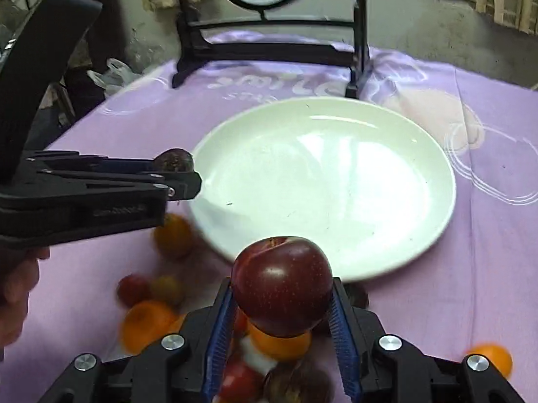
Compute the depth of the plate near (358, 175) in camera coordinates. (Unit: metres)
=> 0.296
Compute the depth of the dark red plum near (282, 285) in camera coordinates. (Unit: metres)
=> 0.097
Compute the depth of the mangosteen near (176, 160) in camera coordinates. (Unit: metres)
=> 0.202
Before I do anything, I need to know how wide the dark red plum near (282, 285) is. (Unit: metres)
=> 0.035
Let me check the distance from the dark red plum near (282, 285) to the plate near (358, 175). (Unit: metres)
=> 0.222
